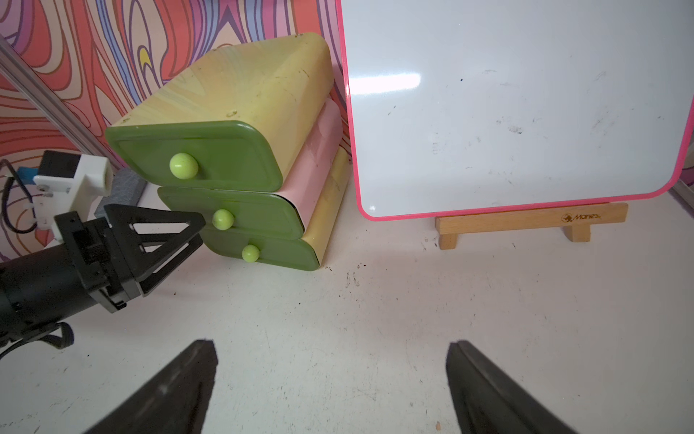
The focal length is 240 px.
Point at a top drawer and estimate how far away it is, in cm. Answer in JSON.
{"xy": [232, 116], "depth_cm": 20.5}
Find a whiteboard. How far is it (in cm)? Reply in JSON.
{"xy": [517, 104], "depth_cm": 27.0}
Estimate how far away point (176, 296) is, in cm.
38.4
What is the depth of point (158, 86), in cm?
51.6
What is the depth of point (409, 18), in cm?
26.0
